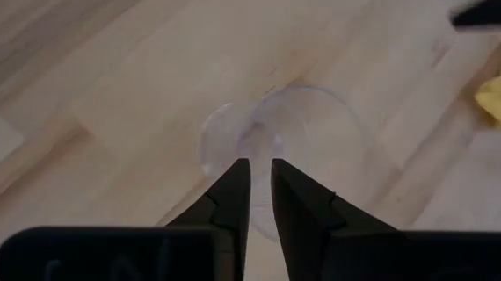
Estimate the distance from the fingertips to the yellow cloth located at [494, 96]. around 11.7 inches
